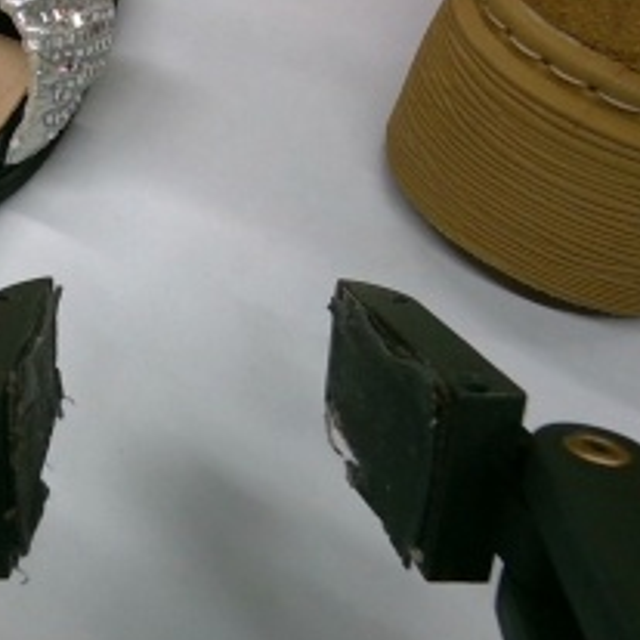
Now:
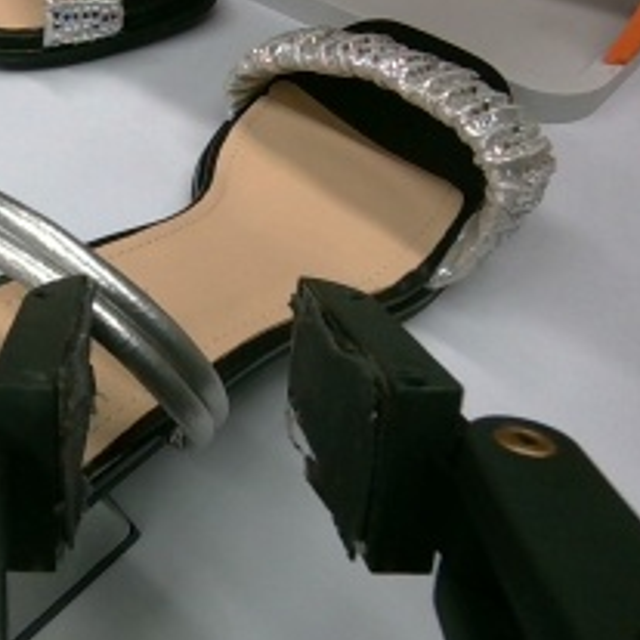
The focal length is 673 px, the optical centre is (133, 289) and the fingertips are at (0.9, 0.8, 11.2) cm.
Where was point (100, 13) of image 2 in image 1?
out of view
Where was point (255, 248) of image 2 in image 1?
out of view
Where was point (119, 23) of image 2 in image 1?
out of view
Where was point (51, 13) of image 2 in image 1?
out of view
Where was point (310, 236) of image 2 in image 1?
out of view
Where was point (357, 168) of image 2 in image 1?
out of view
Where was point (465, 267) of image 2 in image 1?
[33, 134]
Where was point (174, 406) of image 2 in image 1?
out of view
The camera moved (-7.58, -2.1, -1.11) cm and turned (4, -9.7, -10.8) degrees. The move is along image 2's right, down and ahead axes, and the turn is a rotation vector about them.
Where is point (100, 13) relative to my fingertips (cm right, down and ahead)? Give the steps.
Match in image 1: out of view, so can't triangulate
Depth by eye ≈ 25.3 cm
Right of the camera = (x − centre x) × depth ÷ focal length = (100 − 133) × 25.3 ÷ 673 = -1.2 cm
Down from the camera = (y − centre y) × depth ÷ focal length = (13 − 289) × 25.3 ÷ 673 = -10.4 cm
From the fingertips = (right, down, depth) − fingertips = (-1.2, -10.4, 25.3) − (0.9, 0.8, 11.2) = (-2.1, -11.2, 14.1) cm
Is that point where the fingertips would close? no
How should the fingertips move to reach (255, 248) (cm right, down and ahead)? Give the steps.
Match in image 1: out of view, so can't triangulate
Depth by eye ≈ 16.8 cm
Right of the camera = (x − centre x) × depth ÷ focal length = (255 − 133) × 16.8 ÷ 673 = 3.0 cm
Down from the camera = (y − centre y) × depth ÷ focal length = (248 − 289) × 16.8 ÷ 673 = -1.0 cm
From the fingertips = (right, down, depth) − fingertips = (3.0, -1.0, 16.8) − (0.9, 0.8, 11.2) = (2.1, -1.8, 5.6) cm
Is that point where the fingertips would close? no
